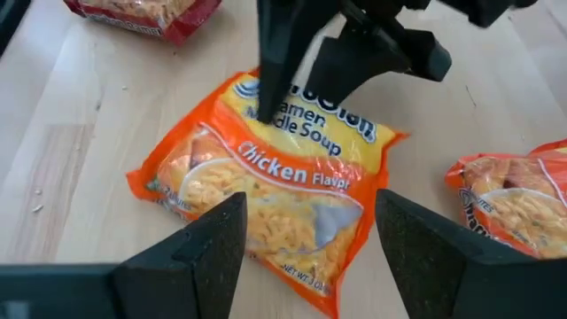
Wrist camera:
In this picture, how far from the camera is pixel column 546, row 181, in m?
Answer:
0.167 m
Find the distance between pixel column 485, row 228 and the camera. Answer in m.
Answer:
0.167 m
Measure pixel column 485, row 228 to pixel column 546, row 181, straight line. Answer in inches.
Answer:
1.8 in
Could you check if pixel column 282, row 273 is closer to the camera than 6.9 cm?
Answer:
No
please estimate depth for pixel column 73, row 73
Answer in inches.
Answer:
9.1 in
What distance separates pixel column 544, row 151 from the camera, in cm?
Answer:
18.6 cm
